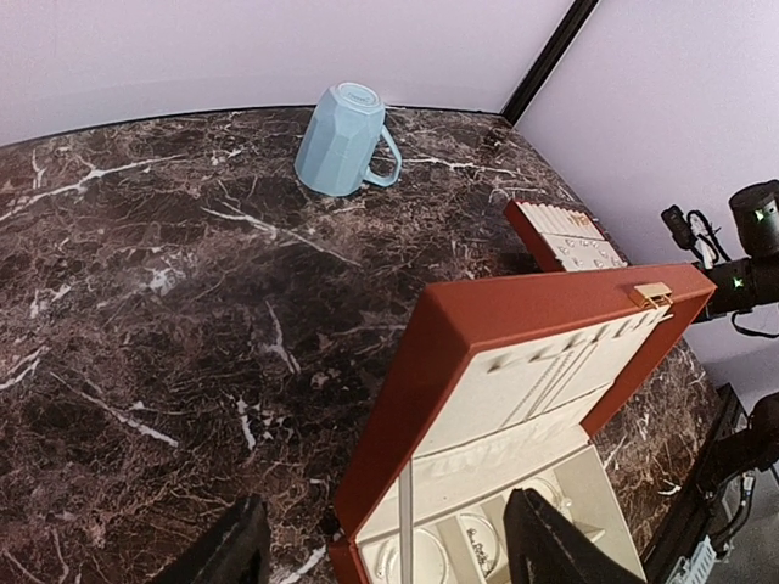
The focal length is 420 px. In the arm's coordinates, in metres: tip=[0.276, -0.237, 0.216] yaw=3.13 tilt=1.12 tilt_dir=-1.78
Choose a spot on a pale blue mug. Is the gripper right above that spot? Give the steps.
Pale blue mug: pixel (345, 130)
Spot straight below the gripper: (273, 545)
Gap right in the picture ≈ 0.006 m
Gap up in the picture ≈ 0.356 m
Picture right, in the arm's axes = (cos(yaw), sin(yaw)) = (cos(3.13), sin(3.13)) = (-1.000, 0.012)
Picture up, in the arm's axes = (-sin(yaw), cos(yaw)) = (-0.012, -1.000)
Move = gap right * picture right + gap up * picture up = 0.006 * (-1.000, 0.012) + 0.356 * (-0.012, -1.000) = (-0.010, -0.356) m
New position = tip + move = (0.276, -0.237) + (-0.010, -0.356) = (0.266, -0.593) m
Length of the move = sqrt((-0.010)^2 + (-0.356)^2) = 0.356 m
Lined up (within 0.02 m)? 0.356 >= 0.02, so no
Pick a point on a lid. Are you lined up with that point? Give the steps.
Lid: pixel (513, 368)
Spot straight below the gripper: (273, 545)
Gap right in the picture ≈ 0.074 m
Gap up in the picture ≈ 0.069 m
Picture right, in the arm's axes = (cos(yaw), sin(yaw)) = (cos(3.13), sin(3.13)) = (-1.000, 0.012)
Picture up, in the arm's axes = (-sin(yaw), cos(yaw)) = (-0.012, -1.000)
Move = gap right * picture right + gap up * picture up = 0.074 * (-1.000, 0.012) + 0.069 * (-0.012, -1.000) = (-0.075, -0.068) m
New position = tip + move = (0.276, -0.237) + (-0.075, -0.068) = (0.201, -0.305) m
Length of the move = sqrt((-0.075)^2 + (-0.068)^2) = 0.101 m
Lined up (within 0.02 m)? 0.101 >= 0.02, so no
